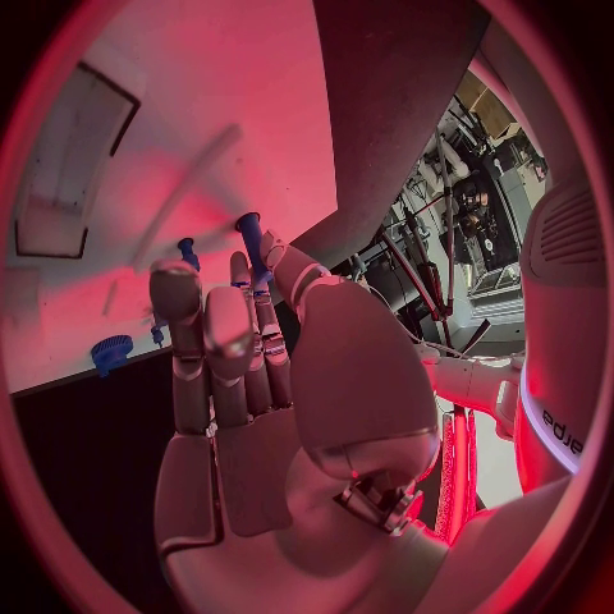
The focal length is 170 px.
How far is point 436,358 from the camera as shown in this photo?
0.357 metres

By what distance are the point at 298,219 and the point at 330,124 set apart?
100mm

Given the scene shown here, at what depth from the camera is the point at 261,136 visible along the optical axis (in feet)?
0.251

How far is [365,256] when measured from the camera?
1.251 m

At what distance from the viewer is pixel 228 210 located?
0.358 ft

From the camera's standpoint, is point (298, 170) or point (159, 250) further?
point (298, 170)

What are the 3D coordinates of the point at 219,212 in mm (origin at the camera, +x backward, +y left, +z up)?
(-105, 58, 52)

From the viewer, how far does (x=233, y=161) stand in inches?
3.15

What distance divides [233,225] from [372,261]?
145.6cm

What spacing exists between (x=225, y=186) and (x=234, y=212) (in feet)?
0.083

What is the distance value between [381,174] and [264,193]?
0.166m

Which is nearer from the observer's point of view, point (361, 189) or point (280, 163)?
point (280, 163)

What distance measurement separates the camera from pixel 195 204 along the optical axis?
0.085m

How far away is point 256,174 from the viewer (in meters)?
0.099

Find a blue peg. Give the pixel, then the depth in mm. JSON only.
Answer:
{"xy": [250, 236], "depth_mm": 120}

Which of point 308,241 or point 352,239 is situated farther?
point 352,239

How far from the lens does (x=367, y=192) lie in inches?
8.64

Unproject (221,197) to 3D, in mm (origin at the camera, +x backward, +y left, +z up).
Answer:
(-96, 52, 57)
